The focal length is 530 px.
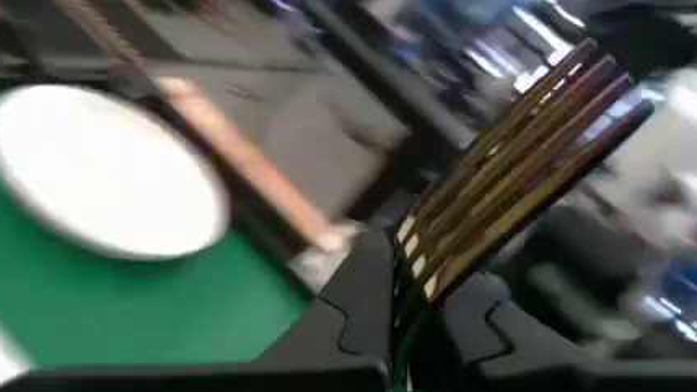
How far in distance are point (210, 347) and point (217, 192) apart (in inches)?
6.17

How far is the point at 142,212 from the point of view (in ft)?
1.376

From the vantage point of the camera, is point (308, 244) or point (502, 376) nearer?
point (502, 376)

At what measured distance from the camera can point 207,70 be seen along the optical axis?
296.8cm

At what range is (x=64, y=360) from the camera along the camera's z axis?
0.311m

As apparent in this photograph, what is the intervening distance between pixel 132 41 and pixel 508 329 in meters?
2.926

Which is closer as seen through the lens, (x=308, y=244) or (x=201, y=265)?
(x=201, y=265)

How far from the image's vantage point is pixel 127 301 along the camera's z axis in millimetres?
372

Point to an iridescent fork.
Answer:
(521, 161)

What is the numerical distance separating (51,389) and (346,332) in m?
0.036

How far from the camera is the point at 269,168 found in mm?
658

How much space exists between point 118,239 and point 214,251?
0.112m

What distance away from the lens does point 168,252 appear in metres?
0.396

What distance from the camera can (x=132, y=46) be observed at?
2.598 meters

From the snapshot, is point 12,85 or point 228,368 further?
point 12,85

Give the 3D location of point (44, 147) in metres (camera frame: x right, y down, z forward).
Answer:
(-0.229, -0.037, 0.393)

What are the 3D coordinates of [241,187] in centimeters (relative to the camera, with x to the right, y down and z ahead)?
(-11.5, -0.9, 56.7)

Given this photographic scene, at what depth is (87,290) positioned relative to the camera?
1.172 ft
